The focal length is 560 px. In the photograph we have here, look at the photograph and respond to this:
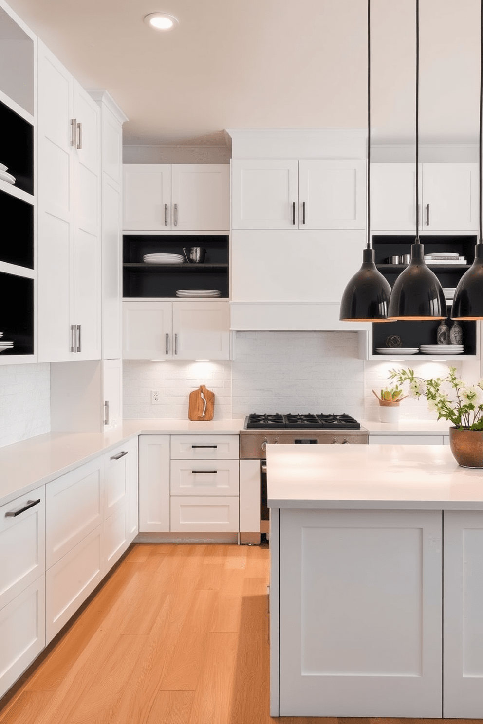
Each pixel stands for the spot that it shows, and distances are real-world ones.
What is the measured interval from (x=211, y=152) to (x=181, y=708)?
3798 mm

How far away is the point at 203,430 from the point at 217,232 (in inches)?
58.7

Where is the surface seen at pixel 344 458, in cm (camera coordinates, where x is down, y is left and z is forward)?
(46, -49, 267)

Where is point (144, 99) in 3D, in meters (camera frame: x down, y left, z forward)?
(-1.69, 0.62, 3.60)

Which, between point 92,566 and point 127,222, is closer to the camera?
point 92,566

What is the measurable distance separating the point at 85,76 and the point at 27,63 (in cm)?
76

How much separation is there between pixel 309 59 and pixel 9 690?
3357 millimetres

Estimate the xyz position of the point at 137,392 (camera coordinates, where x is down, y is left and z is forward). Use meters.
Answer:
(0.25, 0.84, 4.54)

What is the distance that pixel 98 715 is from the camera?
2.12 metres

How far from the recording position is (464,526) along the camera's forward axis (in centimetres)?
201

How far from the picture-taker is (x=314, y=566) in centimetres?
203

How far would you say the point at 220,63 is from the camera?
313cm

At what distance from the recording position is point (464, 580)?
201 centimetres

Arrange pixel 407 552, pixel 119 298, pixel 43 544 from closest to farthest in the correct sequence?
pixel 407 552, pixel 43 544, pixel 119 298

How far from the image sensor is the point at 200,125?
13.2 ft

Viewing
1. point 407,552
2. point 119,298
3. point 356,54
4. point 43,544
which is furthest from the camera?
point 119,298

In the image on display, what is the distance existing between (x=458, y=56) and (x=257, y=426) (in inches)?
101

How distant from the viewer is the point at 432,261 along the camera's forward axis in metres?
4.13

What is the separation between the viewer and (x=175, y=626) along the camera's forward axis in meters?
2.83

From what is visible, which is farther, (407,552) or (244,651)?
(244,651)

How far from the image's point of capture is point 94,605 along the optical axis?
3072mm

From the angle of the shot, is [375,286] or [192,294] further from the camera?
[192,294]

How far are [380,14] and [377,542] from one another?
239 centimetres
